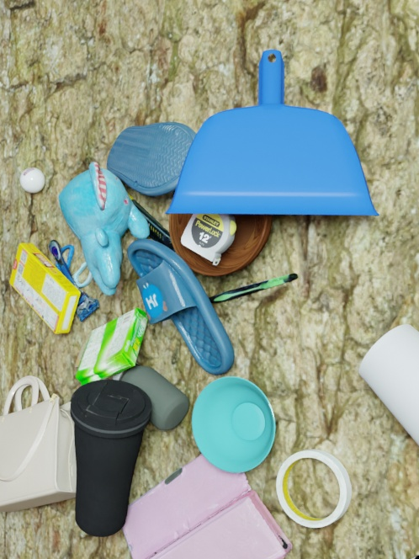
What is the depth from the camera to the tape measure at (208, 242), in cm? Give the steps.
Edge pixels: (228, 215), (201, 256)
Actual span across the view ≈ 6.3 cm
Span in the image = √((228 − 201)² + (256 − 215)²) = 49 px
Focal length ≈ 770 px
Depth = focal length × actual span / span in the image = 770 × 6.3 / 49 = 99.0 cm
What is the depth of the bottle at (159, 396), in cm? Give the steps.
Edge pixels: (133, 366), (180, 423)
Actual span across the view ≈ 10.2 cm
Span in the image = √((180 − 133)² + (423 − 366)²) = 74 px
Depth = focal length × actual span / span in the image = 770 × 10.2 / 74 = 106.1 cm
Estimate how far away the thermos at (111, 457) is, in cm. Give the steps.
Edge pixels: (109, 379), (109, 536)
Actual span across the view ≈ 21.2 cm
Span in the image = 536 − 379 = 157 px
Depth = focal length × actual span / span in the image = 770 × 21.2 / 157 = 104.0 cm
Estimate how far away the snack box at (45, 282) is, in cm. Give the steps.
Edge pixels: (14, 257), (74, 318)
Actual span across the view ≈ 13.3 cm
Span in the image = √((74 − 14)² + (318 − 257)²) = 86 px
Depth = focal length × actual span / span in the image = 770 × 13.3 / 86 = 119.1 cm
